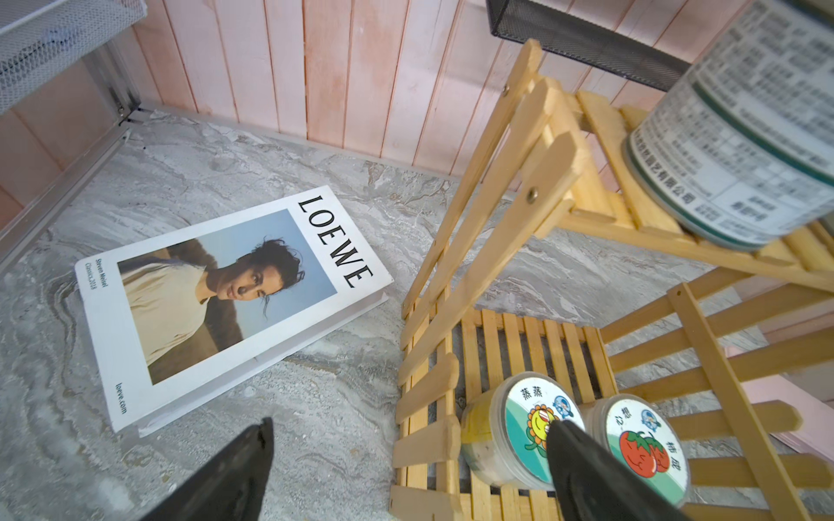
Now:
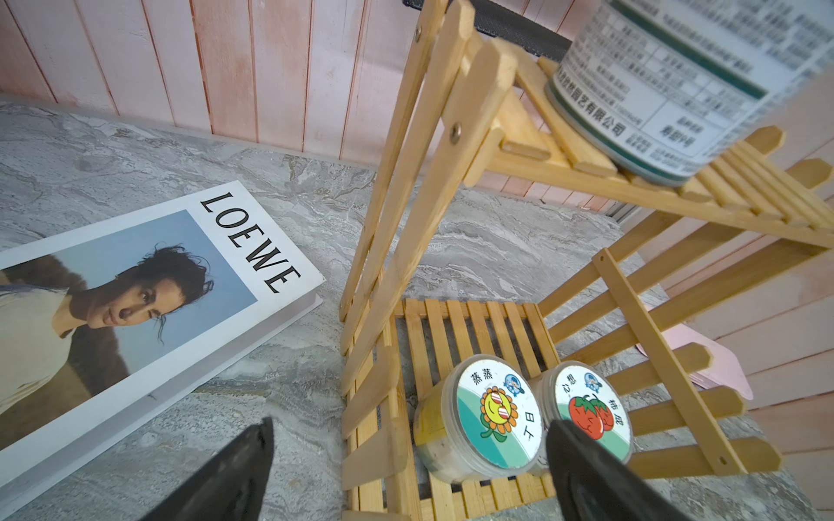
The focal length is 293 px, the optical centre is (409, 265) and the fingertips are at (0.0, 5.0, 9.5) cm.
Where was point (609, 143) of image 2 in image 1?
[678, 208]
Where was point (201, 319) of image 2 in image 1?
[294, 303]
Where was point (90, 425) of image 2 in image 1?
[216, 373]
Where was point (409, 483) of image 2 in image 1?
[454, 474]
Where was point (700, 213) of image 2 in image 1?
[781, 275]
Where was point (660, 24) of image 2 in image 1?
[736, 115]
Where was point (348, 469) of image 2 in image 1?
[398, 450]
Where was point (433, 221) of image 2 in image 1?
[504, 259]
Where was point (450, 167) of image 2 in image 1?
[524, 221]
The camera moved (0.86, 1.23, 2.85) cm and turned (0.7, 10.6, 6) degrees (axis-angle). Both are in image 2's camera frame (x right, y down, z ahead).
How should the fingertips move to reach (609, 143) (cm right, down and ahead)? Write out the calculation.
Same point in image 1: (678, 208)
Lens distortion: small
Corrected for the turn = (678, 208) rotated by (-0.7, -10.6, -6) degrees = (585, 197)
Disparity in y = 197 - 143 = 54 px
Pixels from centre = 197 - 265 = -68 px
Depth = (focal length * move down - pixels from centre * move ahead) / disparity = (293 * 1.23 - (-68) * 2.85) / 54 = (360.39 - (-193.8)) / 54 = 554.19 / 54 = 10.3 cm
Right of the camera: about 7.0 cm
Down from the camera: about -4.1 cm
Offset = (right, down, depth) - fingertips = (7.0, -4.1, 10.3) - (0.0, 5.0, 9.5) = (7.0, -9.1, 0.8) cm
Between the fingers? no
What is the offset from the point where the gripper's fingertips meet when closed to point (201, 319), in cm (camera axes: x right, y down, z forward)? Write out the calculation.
Same point in image 1: (294, 303)
Lens distortion: small
Corrected for the turn = (294, 303) rotated by (-0.7, -10.6, -6) degrees = (231, 327)
Disparity in x = 231 - 201 = 30 px
Pixels from centre = 231 - 409 = -178 px
Depth = (focal length * move right - pixels from centre * move ahead) / disparity = (293 * 0.86 - (-178) * 2.85) / 30 = (251.98 - (-507.3)) / 30 = 759.28 / 30 = 25.3 cm
Right of the camera: about -18.0 cm
Down from the camera: about 4.3 cm
Offset = (right, down, depth) - fingertips = (-18.0, 4.3, 25.3) - (0.0, 5.0, 9.5) = (-18.0, -0.7, 15.8) cm
Between the fingers? no
